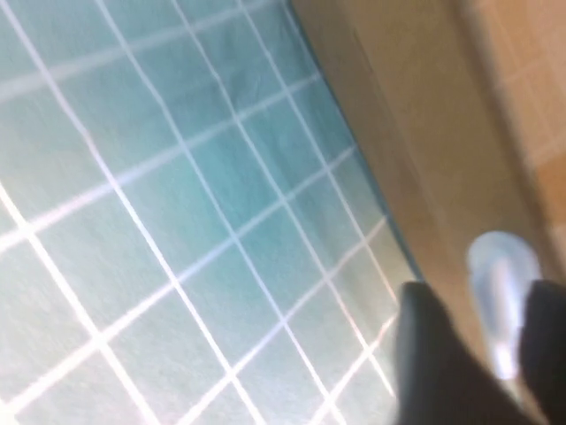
Q1. closer to camera: the spot at column 372, row 183 or the spot at column 282, row 263?
A1. The spot at column 282, row 263.

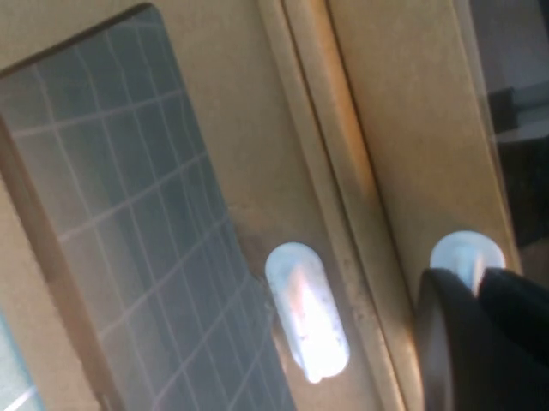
Q2. closer to camera: the spot at column 516, row 313 or the spot at column 499, row 377?
A2. The spot at column 499, row 377.

